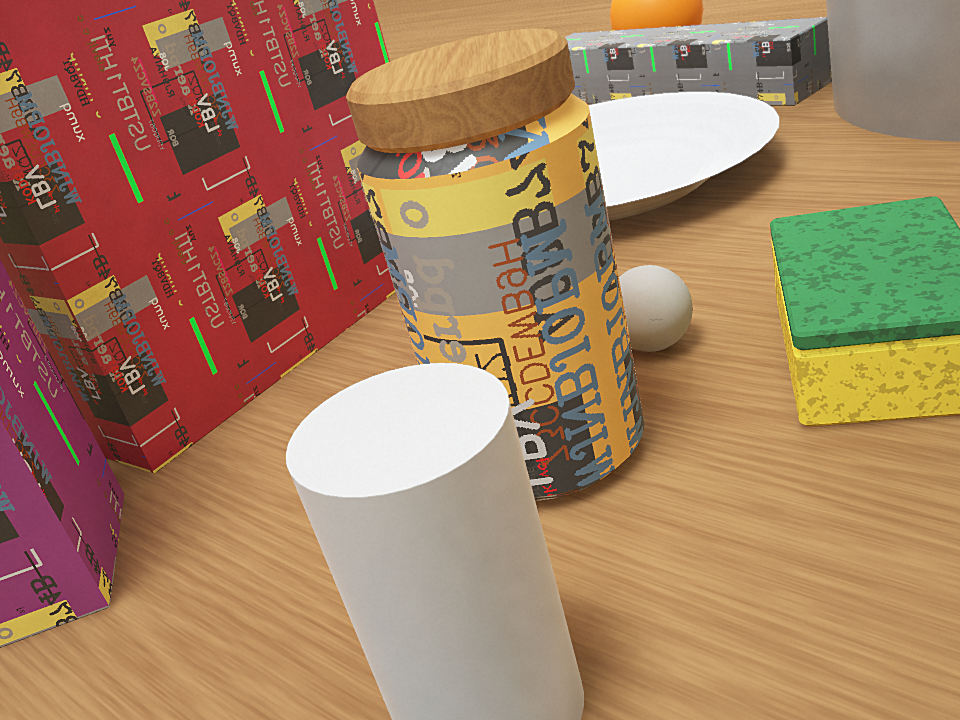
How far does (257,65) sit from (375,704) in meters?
0.249

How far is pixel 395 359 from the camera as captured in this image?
1.223 ft

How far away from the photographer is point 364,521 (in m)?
0.156

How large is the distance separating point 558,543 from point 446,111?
120 mm

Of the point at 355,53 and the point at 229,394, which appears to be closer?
the point at 229,394

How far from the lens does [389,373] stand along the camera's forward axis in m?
0.189

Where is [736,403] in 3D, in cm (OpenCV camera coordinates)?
(8.2, 1.4, 29.0)

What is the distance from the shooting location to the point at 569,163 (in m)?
0.225

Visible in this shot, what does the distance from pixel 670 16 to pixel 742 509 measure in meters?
0.536

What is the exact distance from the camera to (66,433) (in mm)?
289

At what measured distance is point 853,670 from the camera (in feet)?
0.639

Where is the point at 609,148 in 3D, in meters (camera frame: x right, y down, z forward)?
(0.077, -0.126, 0.537)

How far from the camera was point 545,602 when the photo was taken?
18.1 centimetres

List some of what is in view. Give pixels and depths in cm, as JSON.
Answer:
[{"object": "cylinder", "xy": [438, 545], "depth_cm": 15.9}, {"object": "box", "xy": [704, 61], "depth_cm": 56.6}]

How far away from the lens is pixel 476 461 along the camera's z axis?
0.514 ft

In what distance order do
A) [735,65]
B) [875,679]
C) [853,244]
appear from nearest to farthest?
1. [875,679]
2. [853,244]
3. [735,65]

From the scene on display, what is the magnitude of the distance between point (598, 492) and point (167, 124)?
0.201 metres

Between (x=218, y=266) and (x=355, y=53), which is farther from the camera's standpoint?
(x=355, y=53)
